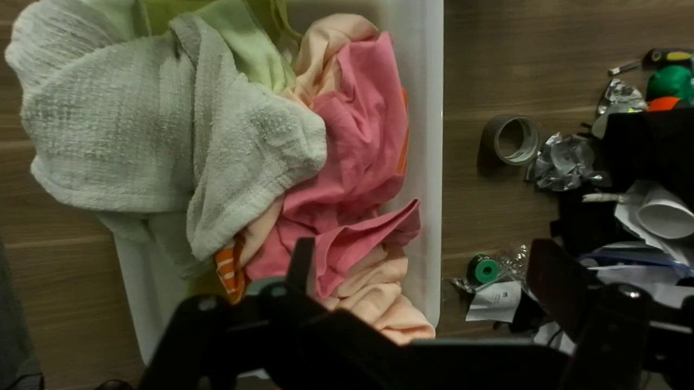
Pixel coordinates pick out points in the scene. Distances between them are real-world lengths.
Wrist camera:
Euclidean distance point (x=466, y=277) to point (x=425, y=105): 22 in.
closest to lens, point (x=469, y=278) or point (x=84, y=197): Point (x=84, y=197).
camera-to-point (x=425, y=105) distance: 13 in.
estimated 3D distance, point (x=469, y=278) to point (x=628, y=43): 20 in.
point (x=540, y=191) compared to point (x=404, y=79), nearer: Point (x=404, y=79).
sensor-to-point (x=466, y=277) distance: 31 in.
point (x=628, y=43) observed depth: 28 in.
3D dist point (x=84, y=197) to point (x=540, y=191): 29 in.
